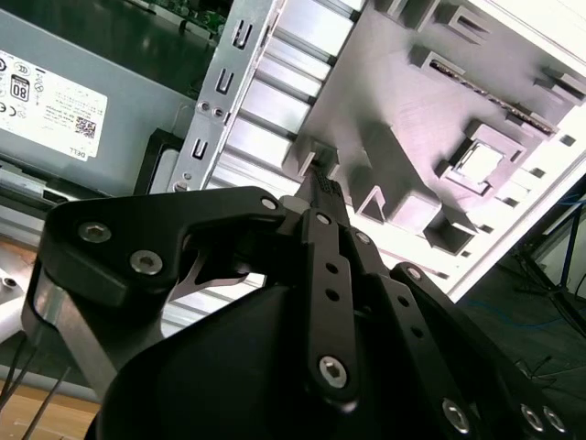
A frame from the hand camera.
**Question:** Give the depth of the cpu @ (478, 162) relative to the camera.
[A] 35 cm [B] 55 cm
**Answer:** [A] 35 cm

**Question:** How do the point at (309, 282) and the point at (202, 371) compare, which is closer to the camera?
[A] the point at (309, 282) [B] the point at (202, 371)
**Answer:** [B] the point at (202, 371)

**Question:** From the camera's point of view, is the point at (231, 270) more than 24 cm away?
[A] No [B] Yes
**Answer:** [A] No

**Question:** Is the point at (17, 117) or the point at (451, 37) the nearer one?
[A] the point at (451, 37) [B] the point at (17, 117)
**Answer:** [B] the point at (17, 117)

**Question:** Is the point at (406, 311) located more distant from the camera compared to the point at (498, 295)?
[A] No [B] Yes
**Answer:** [A] No

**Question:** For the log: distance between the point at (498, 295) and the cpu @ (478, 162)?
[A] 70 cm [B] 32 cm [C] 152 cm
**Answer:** [C] 152 cm

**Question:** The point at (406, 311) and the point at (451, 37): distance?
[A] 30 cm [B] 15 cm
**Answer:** [A] 30 cm

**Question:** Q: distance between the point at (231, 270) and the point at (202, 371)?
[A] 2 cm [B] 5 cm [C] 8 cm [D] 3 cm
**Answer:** [B] 5 cm

